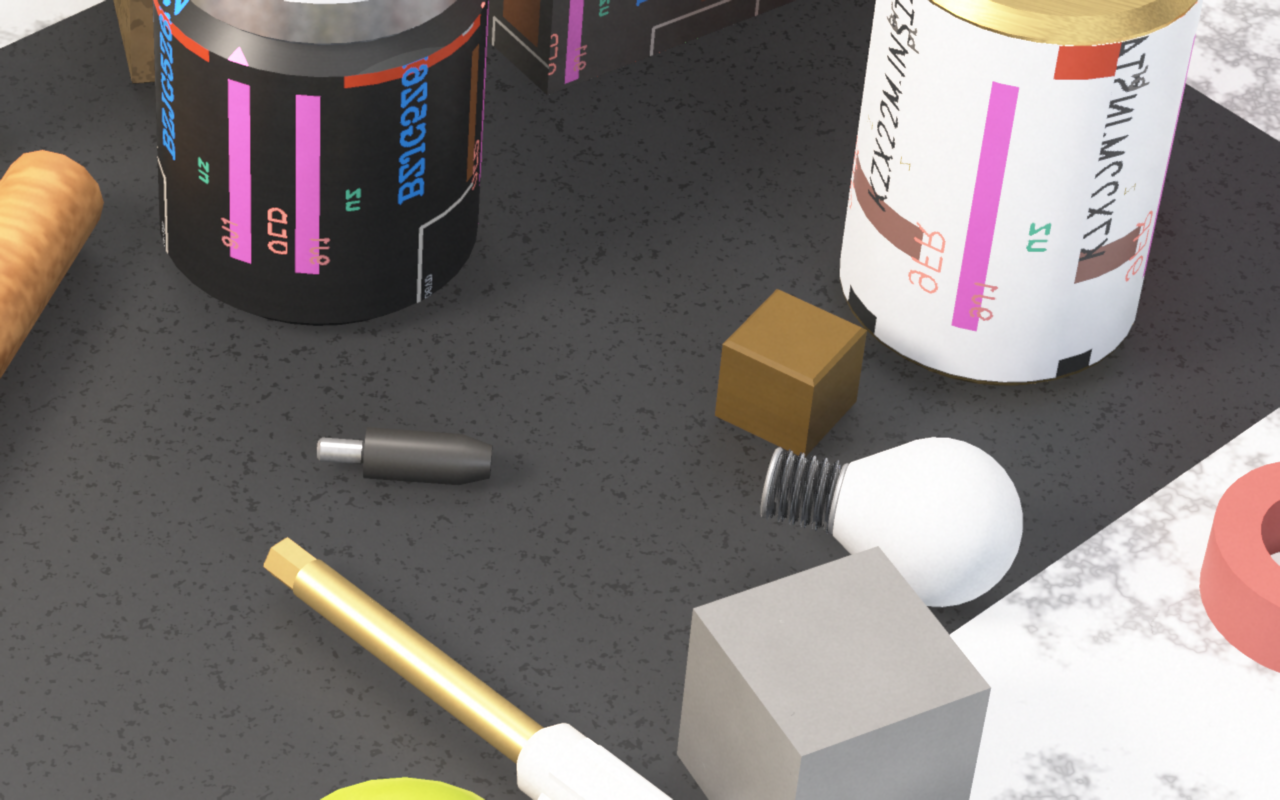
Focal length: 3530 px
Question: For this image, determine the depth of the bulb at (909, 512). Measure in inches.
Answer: 30.3 inches.

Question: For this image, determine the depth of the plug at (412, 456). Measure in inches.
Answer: 31.7 inches.

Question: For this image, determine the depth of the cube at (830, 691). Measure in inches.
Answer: 28.0 inches.

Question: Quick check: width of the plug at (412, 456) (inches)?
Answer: It's about 0.5 inches across.

